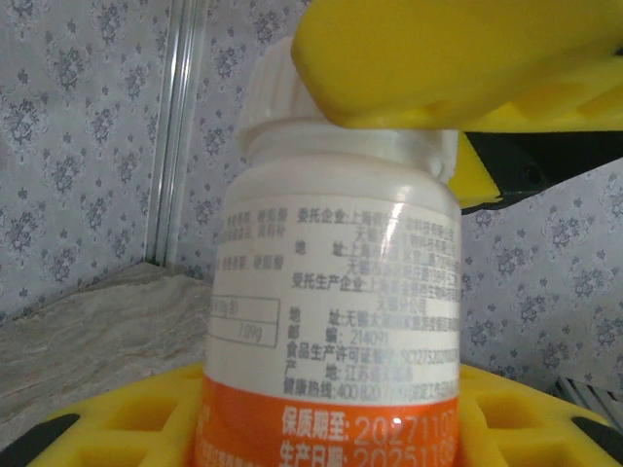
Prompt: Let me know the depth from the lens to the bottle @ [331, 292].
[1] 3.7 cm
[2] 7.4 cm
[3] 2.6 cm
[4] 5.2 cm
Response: 4

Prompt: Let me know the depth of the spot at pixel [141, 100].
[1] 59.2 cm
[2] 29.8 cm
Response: 1

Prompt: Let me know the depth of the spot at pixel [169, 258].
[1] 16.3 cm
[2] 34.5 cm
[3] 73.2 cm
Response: 3

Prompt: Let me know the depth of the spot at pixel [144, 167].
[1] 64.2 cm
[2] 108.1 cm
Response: 1

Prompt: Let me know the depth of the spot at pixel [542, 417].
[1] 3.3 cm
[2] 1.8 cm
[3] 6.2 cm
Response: 3

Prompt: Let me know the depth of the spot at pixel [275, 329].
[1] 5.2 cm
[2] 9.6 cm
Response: 1

